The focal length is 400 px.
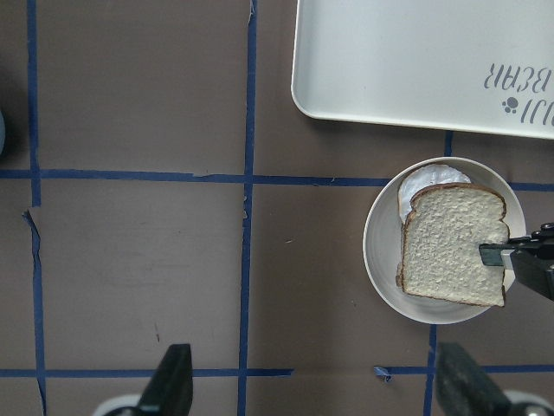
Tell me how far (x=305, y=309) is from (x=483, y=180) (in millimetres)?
263

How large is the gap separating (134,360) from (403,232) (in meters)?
0.353

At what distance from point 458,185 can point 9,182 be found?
49.9 cm

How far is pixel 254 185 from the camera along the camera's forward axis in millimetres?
473

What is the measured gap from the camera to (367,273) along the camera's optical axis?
0.464 metres

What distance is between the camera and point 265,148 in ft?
1.540

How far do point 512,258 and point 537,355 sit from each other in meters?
0.247

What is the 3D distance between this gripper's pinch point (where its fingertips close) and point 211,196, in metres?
0.332

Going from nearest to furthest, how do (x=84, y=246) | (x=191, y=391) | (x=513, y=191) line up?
(x=191, y=391), (x=84, y=246), (x=513, y=191)

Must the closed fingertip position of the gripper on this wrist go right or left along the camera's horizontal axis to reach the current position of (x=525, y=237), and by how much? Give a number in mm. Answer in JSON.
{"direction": "right", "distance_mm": 234}

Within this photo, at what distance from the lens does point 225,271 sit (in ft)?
1.578

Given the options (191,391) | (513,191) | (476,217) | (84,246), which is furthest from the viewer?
(513,191)

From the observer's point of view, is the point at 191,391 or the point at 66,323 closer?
the point at 191,391

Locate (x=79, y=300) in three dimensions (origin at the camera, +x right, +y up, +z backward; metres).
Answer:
(-0.235, -0.106, -0.471)

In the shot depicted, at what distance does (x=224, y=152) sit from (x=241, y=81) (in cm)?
8.3

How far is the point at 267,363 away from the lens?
0.497 meters

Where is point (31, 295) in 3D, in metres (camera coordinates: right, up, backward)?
(-0.288, -0.100, -0.466)

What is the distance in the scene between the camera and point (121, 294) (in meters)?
0.474

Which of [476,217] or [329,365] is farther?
[329,365]

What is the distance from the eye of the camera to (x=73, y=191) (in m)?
0.458

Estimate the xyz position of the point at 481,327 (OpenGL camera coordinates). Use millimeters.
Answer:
(259, -151, -514)

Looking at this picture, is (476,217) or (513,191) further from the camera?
(513,191)

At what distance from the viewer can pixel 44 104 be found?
0.446 metres

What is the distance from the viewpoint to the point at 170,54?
45.1 cm

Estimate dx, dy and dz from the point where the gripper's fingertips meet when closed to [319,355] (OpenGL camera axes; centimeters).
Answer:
(3.8, -12.5, -34.1)

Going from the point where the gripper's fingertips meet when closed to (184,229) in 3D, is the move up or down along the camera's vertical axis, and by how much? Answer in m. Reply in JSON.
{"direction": "up", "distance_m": 0.034}

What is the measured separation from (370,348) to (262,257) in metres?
0.179
